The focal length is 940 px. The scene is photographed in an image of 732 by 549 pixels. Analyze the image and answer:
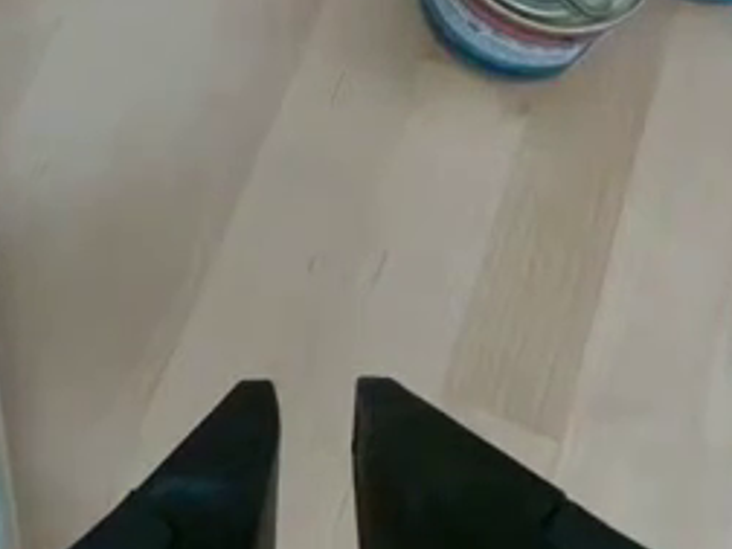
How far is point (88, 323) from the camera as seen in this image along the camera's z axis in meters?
0.33

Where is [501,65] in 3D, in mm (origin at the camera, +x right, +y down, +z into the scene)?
(52, -84, 389)

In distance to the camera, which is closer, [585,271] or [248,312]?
[248,312]

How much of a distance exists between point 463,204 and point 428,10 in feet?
0.28

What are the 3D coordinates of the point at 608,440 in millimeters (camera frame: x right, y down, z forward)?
(86, 60, 361)

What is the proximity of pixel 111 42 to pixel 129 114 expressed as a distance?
3.3 centimetres

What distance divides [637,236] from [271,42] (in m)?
0.16

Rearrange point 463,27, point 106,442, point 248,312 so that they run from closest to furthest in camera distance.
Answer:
point 106,442, point 248,312, point 463,27

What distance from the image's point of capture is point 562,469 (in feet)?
1.16

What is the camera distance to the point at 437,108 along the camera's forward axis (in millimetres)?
387

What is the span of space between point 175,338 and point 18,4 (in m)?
0.15

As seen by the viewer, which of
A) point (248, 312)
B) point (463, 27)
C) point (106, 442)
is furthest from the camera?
point (463, 27)

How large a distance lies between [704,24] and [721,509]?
20.5cm

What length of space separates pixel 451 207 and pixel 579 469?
10.7cm

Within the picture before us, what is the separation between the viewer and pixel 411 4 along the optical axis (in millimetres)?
399

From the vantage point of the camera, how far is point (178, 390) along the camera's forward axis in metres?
0.33

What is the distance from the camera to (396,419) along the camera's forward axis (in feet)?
0.32

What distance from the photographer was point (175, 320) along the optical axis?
0.33 metres

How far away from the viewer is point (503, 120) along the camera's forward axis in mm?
392

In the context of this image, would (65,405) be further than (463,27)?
No

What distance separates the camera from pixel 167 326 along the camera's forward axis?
0.33 metres

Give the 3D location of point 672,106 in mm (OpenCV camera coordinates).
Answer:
(125, -70, 413)
